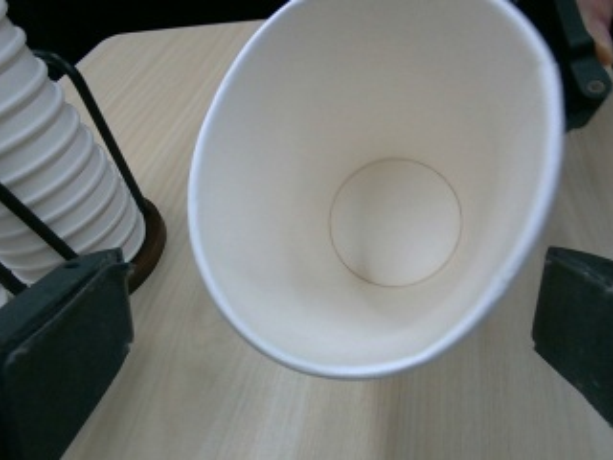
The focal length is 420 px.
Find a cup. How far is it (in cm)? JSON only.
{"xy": [341, 73], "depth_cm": 12.1}
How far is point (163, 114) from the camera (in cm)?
41.4
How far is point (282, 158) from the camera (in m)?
0.13
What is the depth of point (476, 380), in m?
0.20
